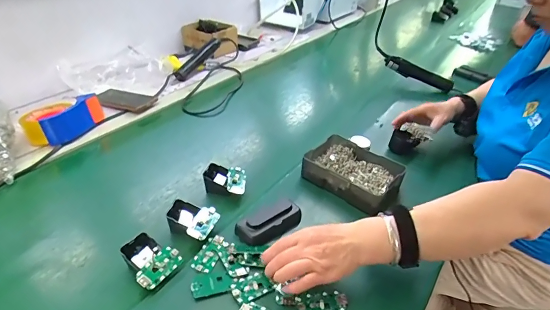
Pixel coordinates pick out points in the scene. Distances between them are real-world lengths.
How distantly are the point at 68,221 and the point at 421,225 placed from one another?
0.677m

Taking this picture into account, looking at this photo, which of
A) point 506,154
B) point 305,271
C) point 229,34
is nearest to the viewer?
point 305,271

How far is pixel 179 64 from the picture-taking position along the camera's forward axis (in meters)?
1.103

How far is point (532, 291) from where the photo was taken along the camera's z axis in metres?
0.710

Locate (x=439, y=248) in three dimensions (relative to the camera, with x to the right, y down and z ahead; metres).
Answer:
(0.201, 0.114, 0.446)

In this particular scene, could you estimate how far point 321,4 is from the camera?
160.4 centimetres

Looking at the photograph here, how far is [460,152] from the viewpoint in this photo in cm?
81.3

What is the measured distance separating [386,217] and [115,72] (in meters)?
0.846

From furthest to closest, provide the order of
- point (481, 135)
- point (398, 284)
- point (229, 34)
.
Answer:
point (229, 34)
point (481, 135)
point (398, 284)

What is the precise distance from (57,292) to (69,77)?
24.79 inches

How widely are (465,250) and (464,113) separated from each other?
1.458 feet

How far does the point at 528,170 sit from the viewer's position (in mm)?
465

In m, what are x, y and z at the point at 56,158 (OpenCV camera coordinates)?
(-0.447, 0.007, 0.749)

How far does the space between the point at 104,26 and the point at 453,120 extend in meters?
1.448

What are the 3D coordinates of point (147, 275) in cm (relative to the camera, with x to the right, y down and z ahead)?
(-16.7, 15.8, 47.8)

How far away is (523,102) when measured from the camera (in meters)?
0.624

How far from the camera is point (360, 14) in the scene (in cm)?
196.6

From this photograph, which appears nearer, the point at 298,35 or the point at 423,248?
the point at 423,248

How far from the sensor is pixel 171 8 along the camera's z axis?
156.6 centimetres

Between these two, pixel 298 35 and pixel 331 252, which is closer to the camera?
pixel 331 252

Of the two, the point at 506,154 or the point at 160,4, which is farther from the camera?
the point at 160,4

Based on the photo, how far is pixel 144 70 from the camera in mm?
1089

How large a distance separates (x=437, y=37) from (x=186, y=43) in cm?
113.0
